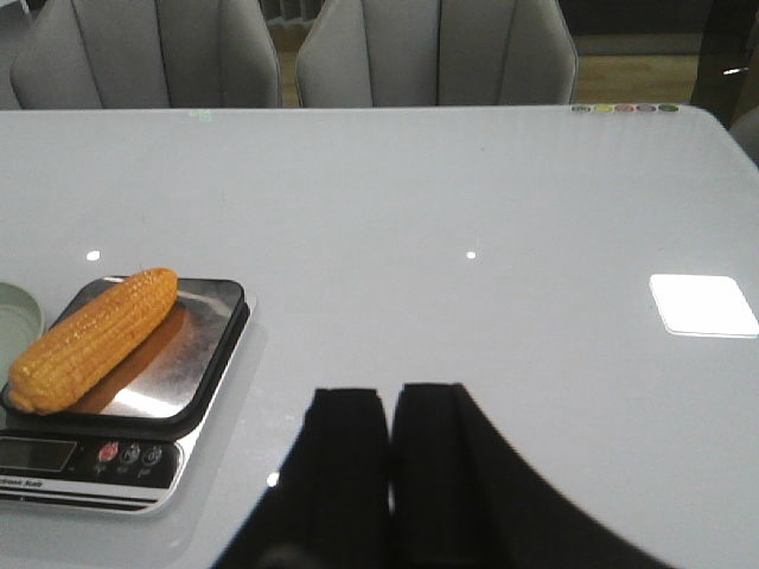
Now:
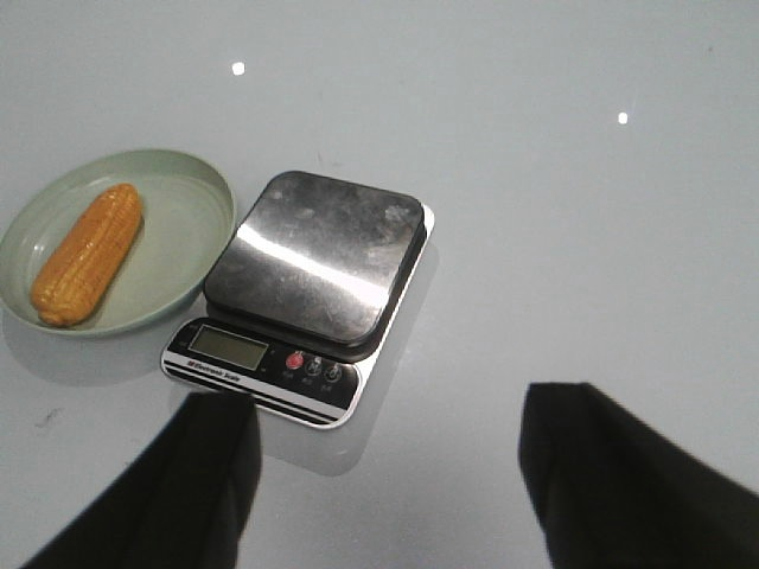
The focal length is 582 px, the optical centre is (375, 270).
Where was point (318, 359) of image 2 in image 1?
[135, 445]
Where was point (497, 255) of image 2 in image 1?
[321, 324]
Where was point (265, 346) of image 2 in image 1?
[73, 445]
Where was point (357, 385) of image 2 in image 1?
[179, 462]
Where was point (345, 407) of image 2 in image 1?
[166, 486]
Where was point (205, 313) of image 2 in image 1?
[4, 425]
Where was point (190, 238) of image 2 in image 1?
out of view
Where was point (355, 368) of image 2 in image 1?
[176, 445]
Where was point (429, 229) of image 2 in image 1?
[252, 307]
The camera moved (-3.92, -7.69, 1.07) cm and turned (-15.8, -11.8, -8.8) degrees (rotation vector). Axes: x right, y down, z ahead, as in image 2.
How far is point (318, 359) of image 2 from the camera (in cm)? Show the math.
In image 1: (135, 445)
Lens distortion: small
Corrected for the turn = (135, 445) rotated by (15.8, 11.8, 8.8) degrees = (262, 248)
Parallax in y = 248 − 359 = -111 px
Pixels from centre = 248 − 270 = -22 px
Depth = (focal length × move down − pixels from centre × move ahead) ÷ parallax = (582 × (-7.69) − (-22) × 1.07) ÷ (-111) = (-4475.58 − (-23.54)) ÷ (-111) = -4452.04 ÷ (-111) = 40.1 cm
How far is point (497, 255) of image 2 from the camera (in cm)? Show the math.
In image 1: (321, 324)
Lens distortion: small
Corrected for the turn = (321, 324) rotated by (15.8, 11.8, 8.8) degrees = (447, 162)
Parallax in y = 162 − 255 = -93 px
Pixels from centre = 162 − 270 = -108 px
Depth = (focal length × move down − pixels from centre × move ahead) ÷ parallax = (582 × (-7.69) − (-108) × 1.07) ÷ (-93) = (-4475.58 − (-115.56)) ÷ (-93) = -4360.02 ÷ (-93) = 46.9 cm
